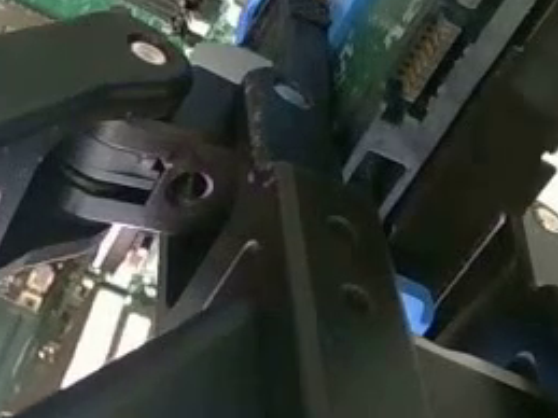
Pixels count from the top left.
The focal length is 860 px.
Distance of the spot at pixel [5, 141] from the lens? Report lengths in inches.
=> 3.3
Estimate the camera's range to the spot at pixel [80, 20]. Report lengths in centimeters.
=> 10.7
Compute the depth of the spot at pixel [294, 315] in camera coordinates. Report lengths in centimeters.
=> 7.6
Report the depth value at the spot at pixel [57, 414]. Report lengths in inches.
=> 2.6
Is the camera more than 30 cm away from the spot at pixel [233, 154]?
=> no
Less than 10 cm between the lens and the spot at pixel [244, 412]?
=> yes
